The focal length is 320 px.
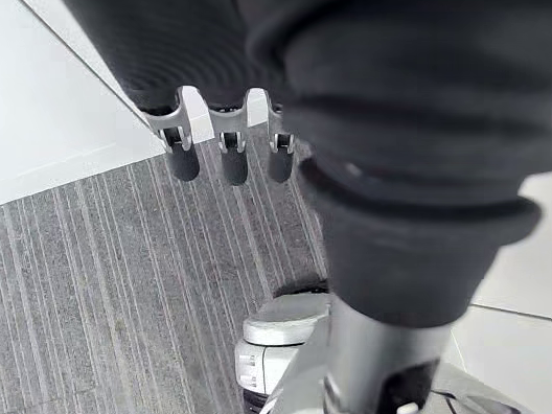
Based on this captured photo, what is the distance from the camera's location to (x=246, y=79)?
8.6 centimetres

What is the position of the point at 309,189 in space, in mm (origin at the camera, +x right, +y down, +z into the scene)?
(8, -4, 73)

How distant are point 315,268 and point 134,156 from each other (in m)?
0.405

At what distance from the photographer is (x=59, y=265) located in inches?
24.94

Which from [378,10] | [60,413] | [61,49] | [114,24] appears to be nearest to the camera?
[378,10]

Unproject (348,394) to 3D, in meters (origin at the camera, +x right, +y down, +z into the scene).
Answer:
(0.020, 0.052, 0.087)

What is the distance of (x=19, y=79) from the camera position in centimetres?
37.9

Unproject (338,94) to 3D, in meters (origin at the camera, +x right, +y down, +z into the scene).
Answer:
(0.012, -0.022, 0.061)

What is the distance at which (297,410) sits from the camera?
5.64 inches

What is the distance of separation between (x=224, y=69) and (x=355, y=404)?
0.098m

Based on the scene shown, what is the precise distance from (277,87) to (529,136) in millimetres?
55

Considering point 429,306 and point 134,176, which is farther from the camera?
point 134,176

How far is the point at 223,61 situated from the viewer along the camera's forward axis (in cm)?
7.9

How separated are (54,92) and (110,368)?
0.482m

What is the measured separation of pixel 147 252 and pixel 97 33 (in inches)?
23.46

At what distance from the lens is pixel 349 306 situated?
3.02 inches

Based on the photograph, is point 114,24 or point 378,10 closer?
point 378,10

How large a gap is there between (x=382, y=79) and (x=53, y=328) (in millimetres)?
756

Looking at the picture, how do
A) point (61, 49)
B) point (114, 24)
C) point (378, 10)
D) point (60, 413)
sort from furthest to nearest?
point (60, 413) > point (61, 49) > point (114, 24) > point (378, 10)

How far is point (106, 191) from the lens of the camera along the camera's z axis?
2.108ft

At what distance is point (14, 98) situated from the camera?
1.332 ft

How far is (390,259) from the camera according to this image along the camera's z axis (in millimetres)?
66

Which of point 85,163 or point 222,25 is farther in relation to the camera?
point 85,163
